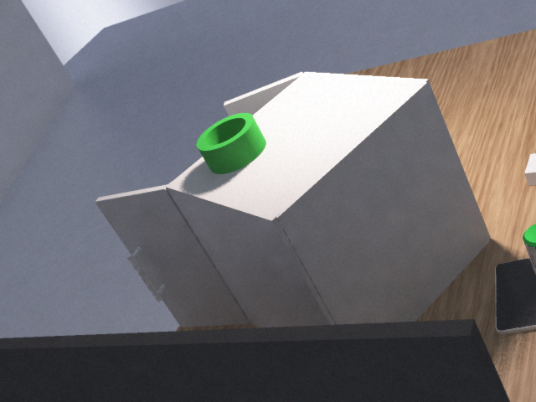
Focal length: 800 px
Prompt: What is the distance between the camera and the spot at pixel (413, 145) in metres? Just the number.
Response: 1.23

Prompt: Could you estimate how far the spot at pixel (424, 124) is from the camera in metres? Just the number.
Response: 1.24

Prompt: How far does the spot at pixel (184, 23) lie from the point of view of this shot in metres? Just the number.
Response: 6.26

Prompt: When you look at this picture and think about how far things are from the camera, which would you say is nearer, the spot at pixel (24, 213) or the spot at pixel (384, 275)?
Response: spot at pixel (384, 275)

